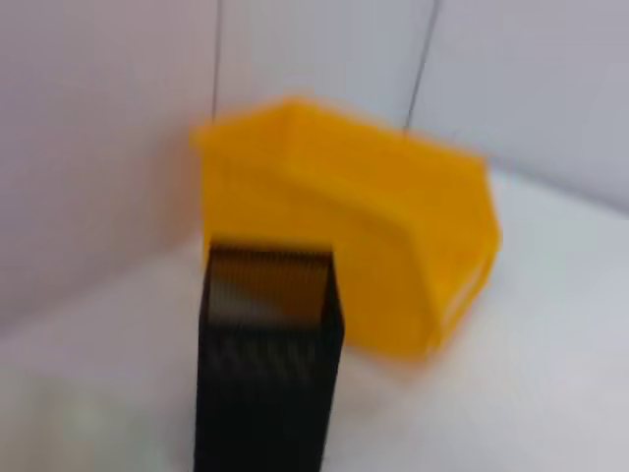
Weighing point x=564, y=158 against point x=57, y=113 for camera distance, the nearer is point x=57, y=113.
Looking at point x=594, y=137 and point x=257, y=165, what sits nearer the lens is point x=257, y=165.
In camera coordinates, point x=163, y=432 has a depth of 35 centimetres.
